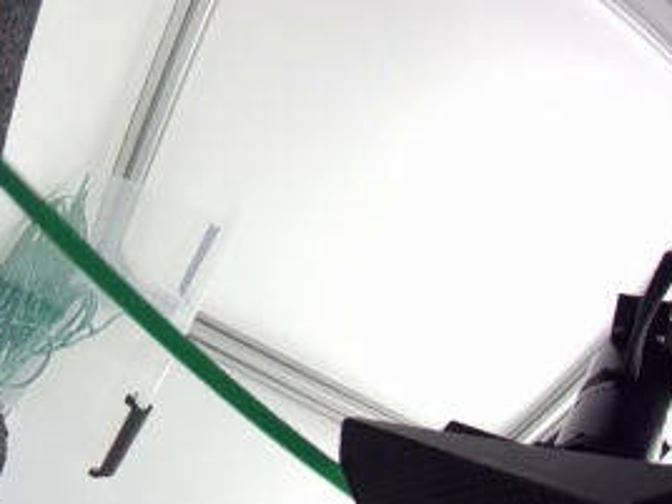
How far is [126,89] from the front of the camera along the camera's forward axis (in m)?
0.585

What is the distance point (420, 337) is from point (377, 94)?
14.42 inches

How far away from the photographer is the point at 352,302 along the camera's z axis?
0.830m

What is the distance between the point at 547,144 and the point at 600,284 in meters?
0.232

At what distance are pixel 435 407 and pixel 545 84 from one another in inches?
20.92

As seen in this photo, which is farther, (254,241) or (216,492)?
(254,241)

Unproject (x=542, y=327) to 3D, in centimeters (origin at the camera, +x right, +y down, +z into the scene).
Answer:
(32.0, 10.7, 82.6)

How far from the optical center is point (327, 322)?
849 millimetres

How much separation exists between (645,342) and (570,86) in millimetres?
470

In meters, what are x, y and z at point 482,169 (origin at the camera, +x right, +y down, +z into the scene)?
(0.194, -0.106, 0.721)

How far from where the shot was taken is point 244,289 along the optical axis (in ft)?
2.731

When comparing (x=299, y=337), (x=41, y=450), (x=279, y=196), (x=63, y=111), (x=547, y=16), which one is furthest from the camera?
(x=299, y=337)

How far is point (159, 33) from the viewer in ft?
1.972

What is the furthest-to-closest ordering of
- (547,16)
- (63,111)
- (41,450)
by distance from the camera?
1. (547,16)
2. (41,450)
3. (63,111)

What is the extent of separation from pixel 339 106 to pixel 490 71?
0.639 feet

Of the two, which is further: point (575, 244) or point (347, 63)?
point (575, 244)

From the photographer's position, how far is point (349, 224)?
2.533 feet

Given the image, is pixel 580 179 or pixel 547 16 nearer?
pixel 547 16

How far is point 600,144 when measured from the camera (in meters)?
0.689

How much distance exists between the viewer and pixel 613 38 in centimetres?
62.3

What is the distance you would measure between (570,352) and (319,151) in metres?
0.498

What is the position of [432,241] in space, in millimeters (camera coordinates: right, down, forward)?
(133, -14, 776)

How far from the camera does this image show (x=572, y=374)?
2.787 feet
